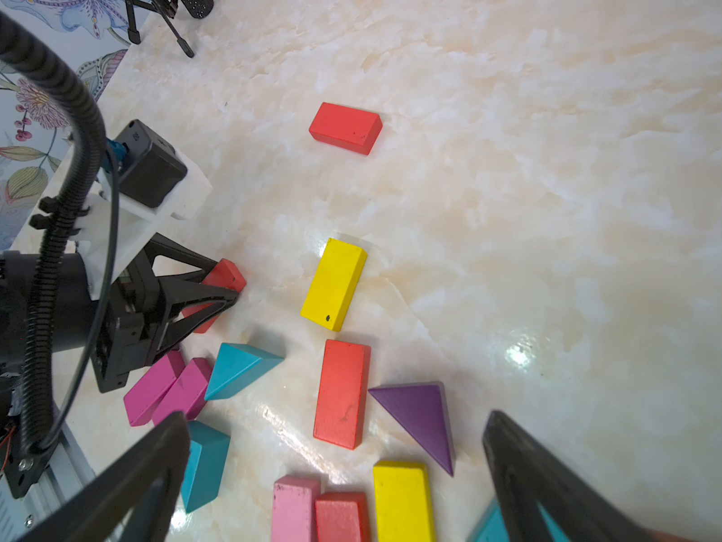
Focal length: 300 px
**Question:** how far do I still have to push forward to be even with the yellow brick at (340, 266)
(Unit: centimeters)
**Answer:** 13.8

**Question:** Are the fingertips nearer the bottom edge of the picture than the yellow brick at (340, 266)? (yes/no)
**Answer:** yes

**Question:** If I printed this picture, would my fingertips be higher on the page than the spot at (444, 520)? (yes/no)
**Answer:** yes

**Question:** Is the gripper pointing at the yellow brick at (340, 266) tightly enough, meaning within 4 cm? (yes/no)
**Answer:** yes

